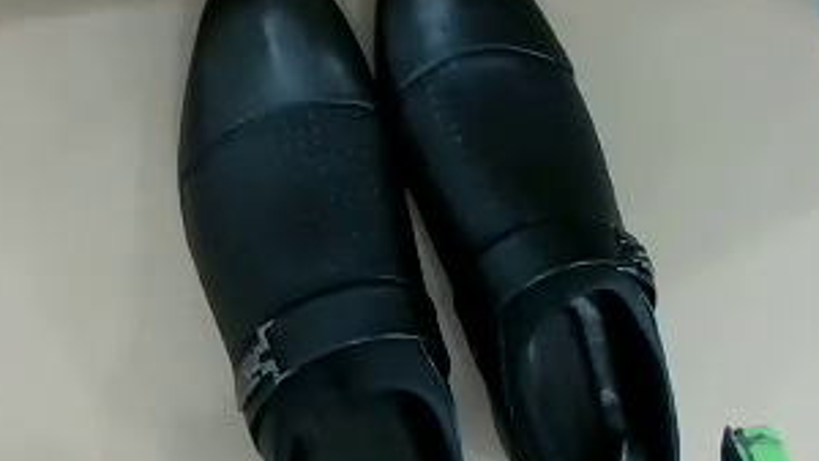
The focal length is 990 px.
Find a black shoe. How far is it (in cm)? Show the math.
Pixel: (293, 205)
Edge pixels: (218, 320), (415, 266)
Apparent size = sqrt((415 - 218)^2 + (320 - 266)^2) = 204 px
True size ≈ 8.0 cm
Depth = focal length * true size / apparent size = 990 * 8.0 / 204 = 38.8 cm
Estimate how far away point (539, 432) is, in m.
0.379
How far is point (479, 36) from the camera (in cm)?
39.5
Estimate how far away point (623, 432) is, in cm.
42.4
